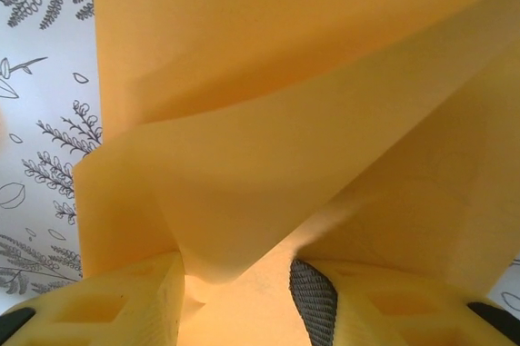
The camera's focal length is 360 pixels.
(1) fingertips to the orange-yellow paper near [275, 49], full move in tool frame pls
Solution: Right: 0.4 cm, up: 5.7 cm and back: 0.4 cm
